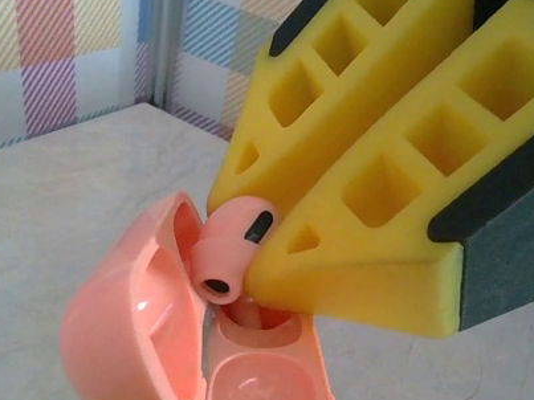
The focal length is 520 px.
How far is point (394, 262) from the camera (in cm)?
7.5
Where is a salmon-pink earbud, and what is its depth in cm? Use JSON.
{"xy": [232, 233], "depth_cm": 9.2}
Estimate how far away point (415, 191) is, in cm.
7.8
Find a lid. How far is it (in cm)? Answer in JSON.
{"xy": [133, 321], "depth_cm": 5.4}
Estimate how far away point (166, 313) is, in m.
0.076
